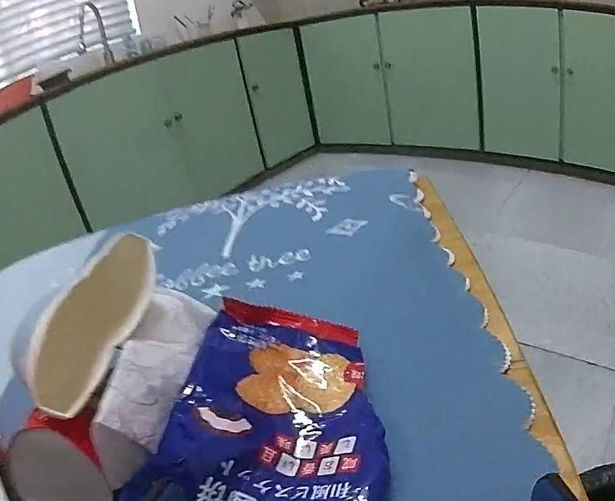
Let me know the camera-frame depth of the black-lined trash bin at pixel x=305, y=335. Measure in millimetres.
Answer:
This photo doesn't show any black-lined trash bin.
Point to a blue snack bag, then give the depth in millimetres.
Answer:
x=285, y=439, 157 millimeters
